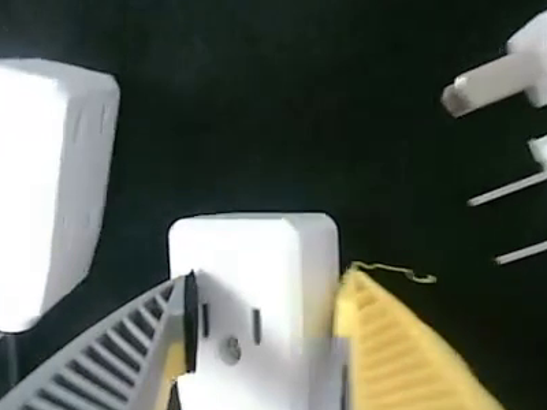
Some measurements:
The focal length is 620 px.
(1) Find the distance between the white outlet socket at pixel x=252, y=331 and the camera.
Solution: From where the picture was taken, the white outlet socket at pixel x=252, y=331 is about 0.111 m away.
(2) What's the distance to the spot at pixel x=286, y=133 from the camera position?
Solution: By my estimate, the spot at pixel x=286, y=133 is 0.132 m from the camera.
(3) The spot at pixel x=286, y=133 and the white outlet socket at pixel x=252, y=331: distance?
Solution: distance from the spot at pixel x=286, y=133 to the white outlet socket at pixel x=252, y=331 is roughly 0.044 m
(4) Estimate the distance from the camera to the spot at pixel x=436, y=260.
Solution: In this image, the depth of the spot at pixel x=436, y=260 is roughly 0.131 m.
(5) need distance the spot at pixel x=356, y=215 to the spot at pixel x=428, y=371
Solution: A straight line from the spot at pixel x=356, y=215 to the spot at pixel x=428, y=371 would be 0.044 m long.
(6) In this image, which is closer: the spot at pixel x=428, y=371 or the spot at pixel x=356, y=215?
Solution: Comparing the spot at pixel x=428, y=371 with the spot at pixel x=356, y=215, the nearer to the camera is the spot at pixel x=428, y=371.
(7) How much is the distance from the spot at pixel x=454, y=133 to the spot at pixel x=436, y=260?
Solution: The direct distance between the spot at pixel x=454, y=133 and the spot at pixel x=436, y=260 works out to 0.026 m.
